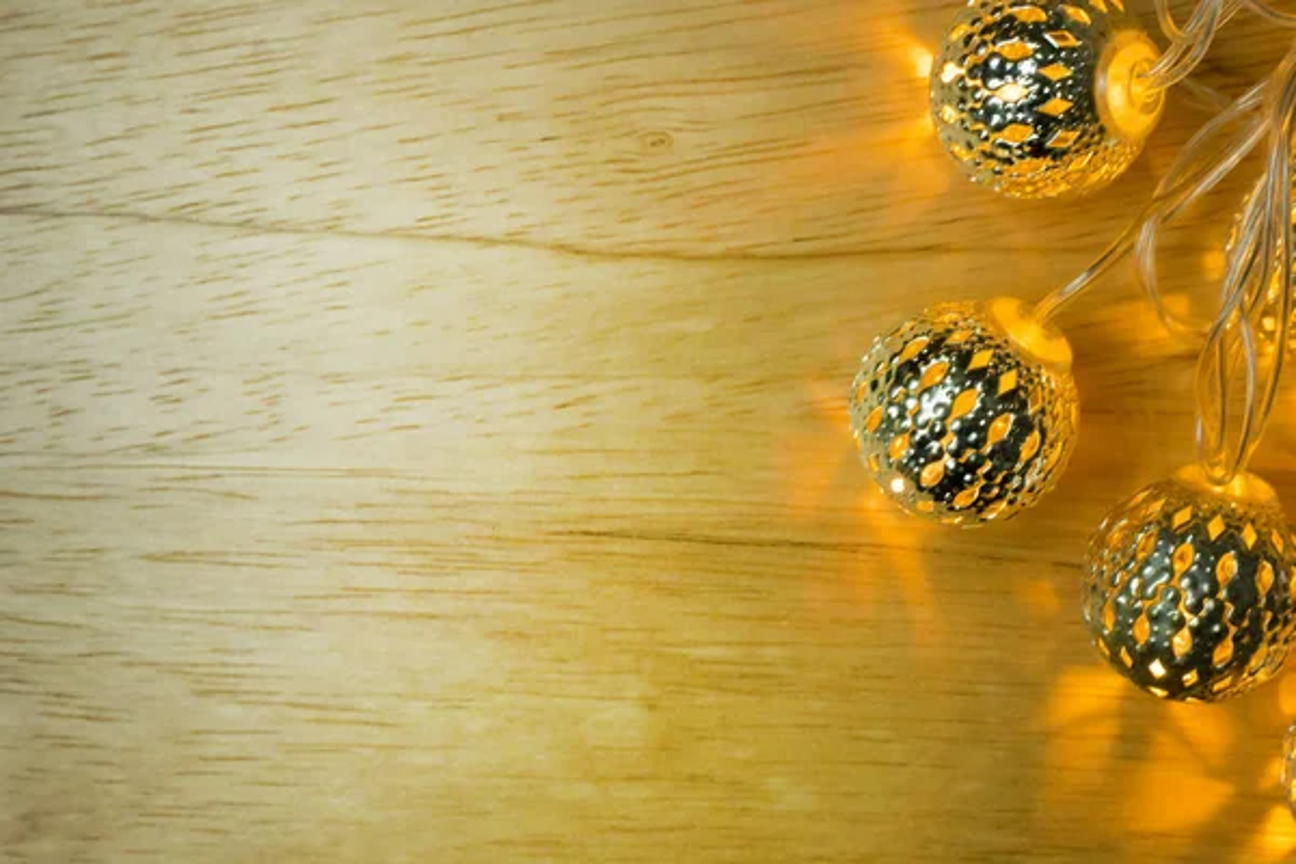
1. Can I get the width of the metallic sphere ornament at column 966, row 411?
40 mm or so.
